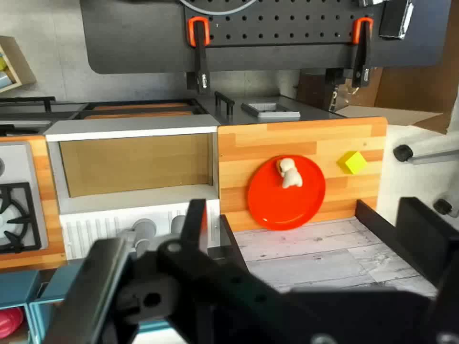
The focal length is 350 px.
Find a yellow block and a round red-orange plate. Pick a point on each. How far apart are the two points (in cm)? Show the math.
Yellow block: at (351, 163), depth ≈ 82.8 cm
Round red-orange plate: at (283, 208), depth ≈ 82.7 cm
Gap across the image ≈ 19.3 cm
Depth gap = 82.8 - 82.7 = 0.1 cm
Total distance = √(gap across the image² + depth gap²) = √(19.3² + 0.1²) = 19.3 cm
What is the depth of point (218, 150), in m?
0.766
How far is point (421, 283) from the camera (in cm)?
66.3
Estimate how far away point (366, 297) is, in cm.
9.5
